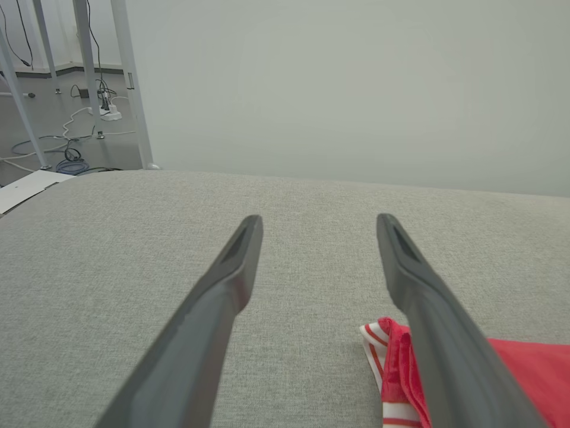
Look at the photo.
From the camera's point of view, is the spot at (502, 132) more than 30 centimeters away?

Yes.

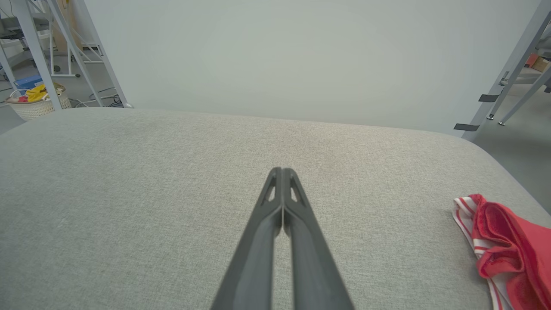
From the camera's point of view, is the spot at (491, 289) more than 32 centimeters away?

No.

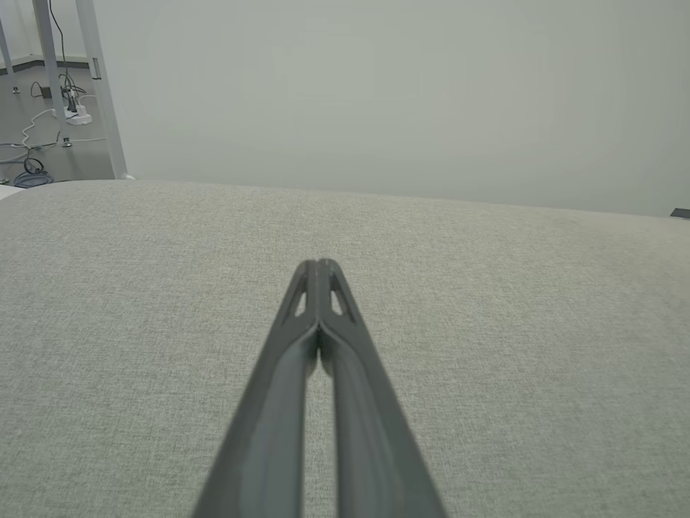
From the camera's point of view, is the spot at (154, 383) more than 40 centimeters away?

No.

